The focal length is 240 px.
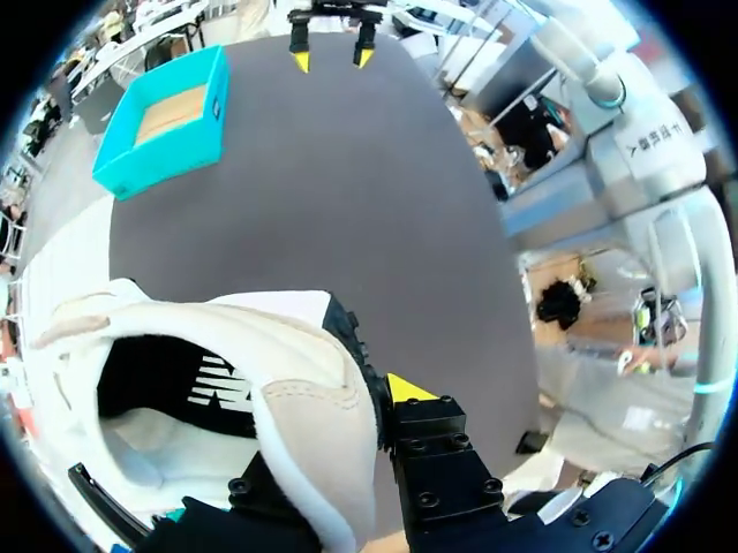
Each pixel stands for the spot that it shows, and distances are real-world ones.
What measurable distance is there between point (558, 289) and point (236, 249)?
6.628 feet

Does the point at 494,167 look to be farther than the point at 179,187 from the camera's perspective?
Yes

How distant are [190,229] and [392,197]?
0.418 metres

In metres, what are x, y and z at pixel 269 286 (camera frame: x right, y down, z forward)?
(-0.171, 0.007, 0.404)

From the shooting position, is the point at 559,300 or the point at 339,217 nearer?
the point at 339,217

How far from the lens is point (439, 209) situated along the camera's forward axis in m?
0.510

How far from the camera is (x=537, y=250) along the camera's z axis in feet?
2.606

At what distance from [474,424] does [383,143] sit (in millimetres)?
692

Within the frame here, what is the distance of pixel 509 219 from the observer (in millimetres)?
824

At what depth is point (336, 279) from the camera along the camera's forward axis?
0.434 m

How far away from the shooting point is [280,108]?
1.506 ft

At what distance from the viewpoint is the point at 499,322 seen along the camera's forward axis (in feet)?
1.662

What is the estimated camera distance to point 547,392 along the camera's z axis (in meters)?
0.640

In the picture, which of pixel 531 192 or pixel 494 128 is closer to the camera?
pixel 531 192

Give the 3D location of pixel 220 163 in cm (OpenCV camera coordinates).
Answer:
(-31.3, -25.6, 40.9)

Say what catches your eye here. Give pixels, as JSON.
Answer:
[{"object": "shoe", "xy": [287, 380]}]

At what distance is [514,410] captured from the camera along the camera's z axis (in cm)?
48.9

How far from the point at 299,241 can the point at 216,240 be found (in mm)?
164
